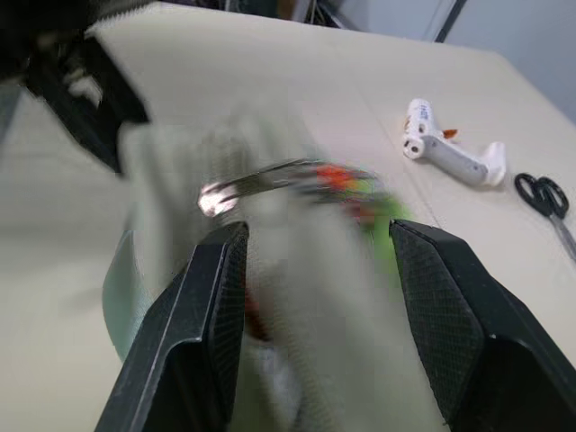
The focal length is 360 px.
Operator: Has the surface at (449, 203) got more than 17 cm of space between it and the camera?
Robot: yep
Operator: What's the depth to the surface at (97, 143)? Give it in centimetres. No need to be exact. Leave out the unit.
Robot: 14
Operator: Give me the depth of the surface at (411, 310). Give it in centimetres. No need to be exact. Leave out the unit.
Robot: 8
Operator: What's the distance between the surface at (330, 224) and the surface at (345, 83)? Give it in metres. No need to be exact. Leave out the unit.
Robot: 0.44
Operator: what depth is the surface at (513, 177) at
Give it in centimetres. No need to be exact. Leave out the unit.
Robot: 44
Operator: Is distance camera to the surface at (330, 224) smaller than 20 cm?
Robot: yep
